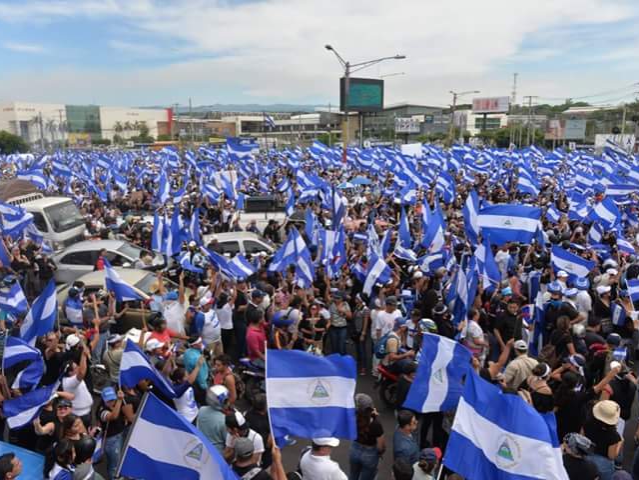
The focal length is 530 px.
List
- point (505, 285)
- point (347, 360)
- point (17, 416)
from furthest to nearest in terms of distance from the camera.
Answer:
point (505, 285) → point (17, 416) → point (347, 360)

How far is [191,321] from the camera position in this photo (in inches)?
305

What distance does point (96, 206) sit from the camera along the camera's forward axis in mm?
20690

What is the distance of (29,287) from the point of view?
12045 millimetres

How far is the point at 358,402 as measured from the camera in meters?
4.71

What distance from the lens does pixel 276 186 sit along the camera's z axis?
26513 millimetres

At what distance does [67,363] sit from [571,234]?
1201cm

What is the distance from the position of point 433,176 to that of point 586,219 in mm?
10211

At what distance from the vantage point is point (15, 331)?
8.22 m

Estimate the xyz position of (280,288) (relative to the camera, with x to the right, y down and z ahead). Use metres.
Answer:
(-0.71, 0.87, 9.57)

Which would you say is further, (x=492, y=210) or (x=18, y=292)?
(x=492, y=210)

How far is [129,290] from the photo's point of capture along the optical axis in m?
8.55

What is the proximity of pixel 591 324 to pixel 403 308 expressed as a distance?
8.98ft

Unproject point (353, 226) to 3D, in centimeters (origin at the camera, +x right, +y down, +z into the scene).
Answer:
(98, -38, 1510)

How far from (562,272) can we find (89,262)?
9.63 metres

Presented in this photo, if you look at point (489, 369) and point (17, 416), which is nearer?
point (17, 416)

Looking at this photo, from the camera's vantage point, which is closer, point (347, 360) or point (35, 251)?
point (347, 360)

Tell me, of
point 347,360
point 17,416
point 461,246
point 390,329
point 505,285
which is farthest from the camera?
point 461,246

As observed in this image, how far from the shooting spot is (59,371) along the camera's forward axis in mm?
6126

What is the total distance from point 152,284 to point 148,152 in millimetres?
48990

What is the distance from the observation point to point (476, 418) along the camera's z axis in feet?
12.9

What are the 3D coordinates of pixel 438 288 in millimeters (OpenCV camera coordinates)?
(2125, 862, 9457)

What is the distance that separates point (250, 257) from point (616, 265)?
24.3ft
